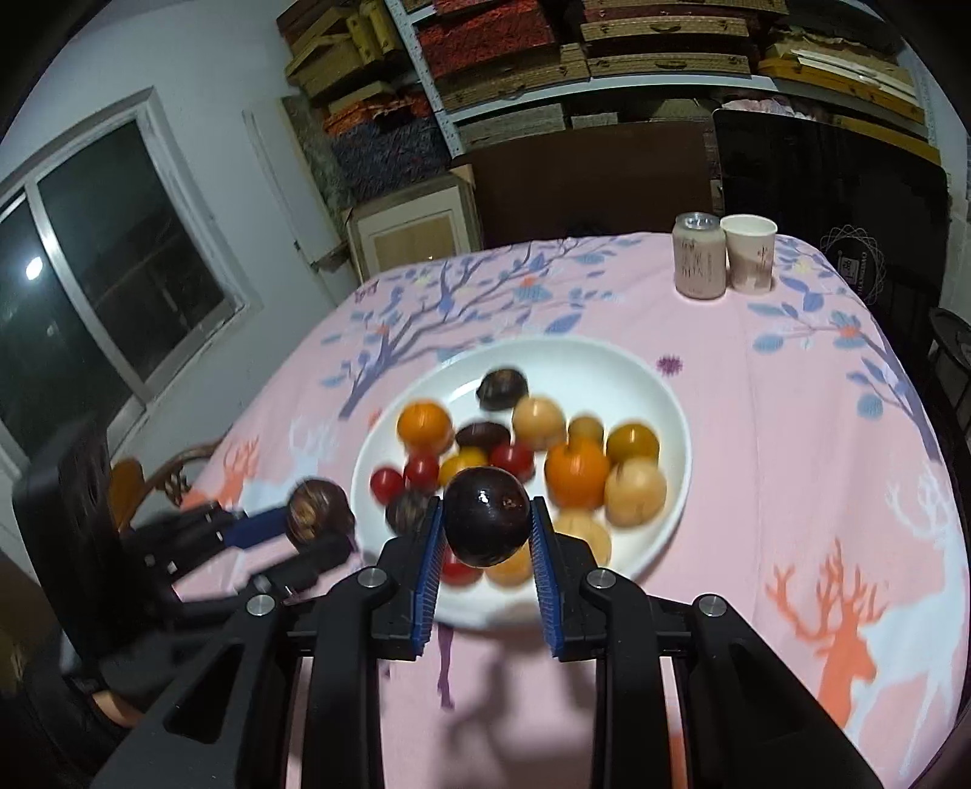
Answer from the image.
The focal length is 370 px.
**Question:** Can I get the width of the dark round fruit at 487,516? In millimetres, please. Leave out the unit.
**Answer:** 26

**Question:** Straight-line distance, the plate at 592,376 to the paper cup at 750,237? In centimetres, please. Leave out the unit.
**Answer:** 25.3

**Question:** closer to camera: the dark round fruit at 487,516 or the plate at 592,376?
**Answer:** dark round fruit

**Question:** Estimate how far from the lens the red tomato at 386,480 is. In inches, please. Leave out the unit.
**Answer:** 10.9

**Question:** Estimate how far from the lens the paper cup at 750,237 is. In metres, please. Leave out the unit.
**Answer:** 0.298

